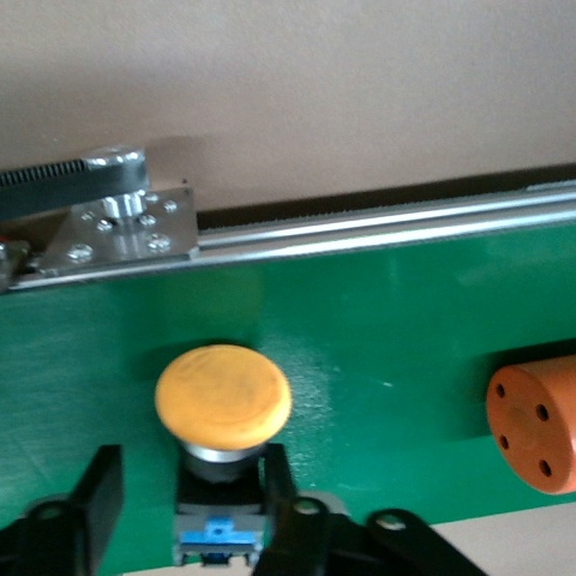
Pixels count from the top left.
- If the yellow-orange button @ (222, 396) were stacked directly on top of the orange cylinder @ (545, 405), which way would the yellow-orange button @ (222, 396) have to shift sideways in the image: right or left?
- right
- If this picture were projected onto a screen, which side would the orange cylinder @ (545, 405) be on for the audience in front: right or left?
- right
